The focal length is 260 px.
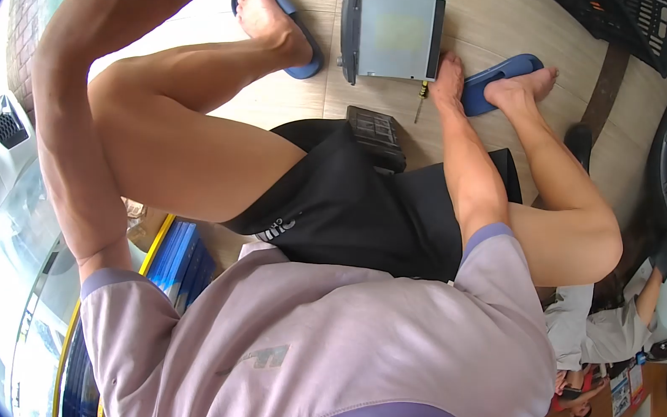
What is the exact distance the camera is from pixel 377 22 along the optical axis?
0.361 m

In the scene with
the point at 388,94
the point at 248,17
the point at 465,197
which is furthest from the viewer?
the point at 388,94

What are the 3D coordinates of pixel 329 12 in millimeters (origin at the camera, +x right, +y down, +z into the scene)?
(-12, -408, 428)

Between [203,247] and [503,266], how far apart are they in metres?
0.885

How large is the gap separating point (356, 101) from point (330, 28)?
0.621ft

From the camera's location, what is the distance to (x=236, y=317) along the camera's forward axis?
0.201m

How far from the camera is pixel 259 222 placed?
33.4 cm

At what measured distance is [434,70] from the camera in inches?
16.37

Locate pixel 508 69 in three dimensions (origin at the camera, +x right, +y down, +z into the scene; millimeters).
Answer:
(386, -307, 413)

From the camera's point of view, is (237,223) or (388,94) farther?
(388,94)

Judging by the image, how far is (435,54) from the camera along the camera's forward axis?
1.284ft

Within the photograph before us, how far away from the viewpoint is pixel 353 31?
36.6 centimetres

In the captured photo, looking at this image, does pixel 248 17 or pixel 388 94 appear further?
pixel 388 94

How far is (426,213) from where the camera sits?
0.423 metres

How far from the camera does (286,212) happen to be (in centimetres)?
33.3

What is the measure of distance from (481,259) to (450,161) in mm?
183

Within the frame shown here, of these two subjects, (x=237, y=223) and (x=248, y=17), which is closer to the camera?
(x=237, y=223)

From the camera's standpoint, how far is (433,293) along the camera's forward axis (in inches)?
9.49

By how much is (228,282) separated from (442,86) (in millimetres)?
487

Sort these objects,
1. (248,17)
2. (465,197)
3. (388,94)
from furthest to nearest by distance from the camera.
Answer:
(388,94), (248,17), (465,197)

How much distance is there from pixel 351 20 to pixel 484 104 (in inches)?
14.88

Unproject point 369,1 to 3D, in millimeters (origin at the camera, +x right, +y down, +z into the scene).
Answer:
(57, -350, 333)

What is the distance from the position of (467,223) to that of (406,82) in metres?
0.385
